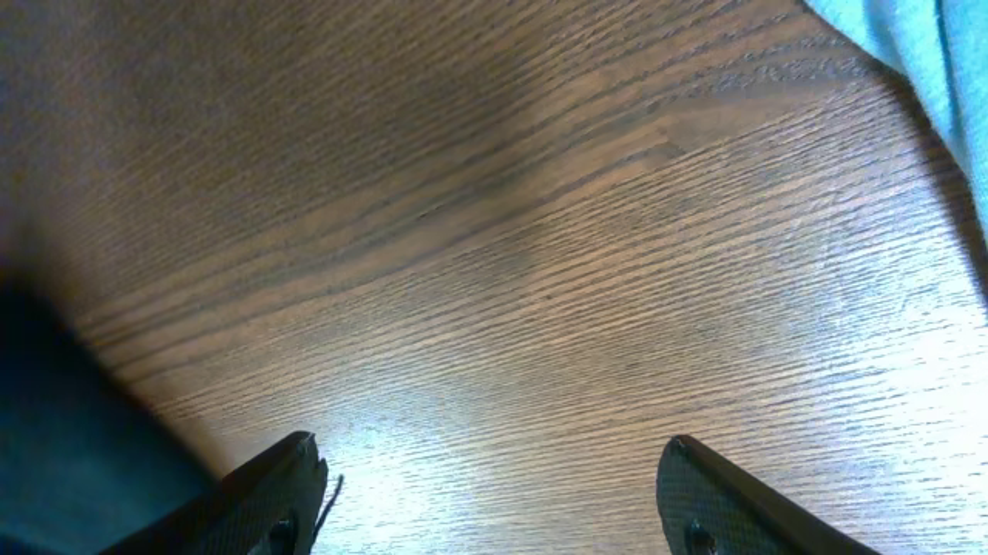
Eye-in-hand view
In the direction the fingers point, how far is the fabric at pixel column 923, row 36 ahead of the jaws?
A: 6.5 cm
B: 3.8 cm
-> B: 3.8 cm
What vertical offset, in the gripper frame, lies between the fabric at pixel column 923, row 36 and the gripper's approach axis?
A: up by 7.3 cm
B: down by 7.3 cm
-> A: up by 7.3 cm
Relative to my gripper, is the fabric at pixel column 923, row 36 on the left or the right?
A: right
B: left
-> A: right
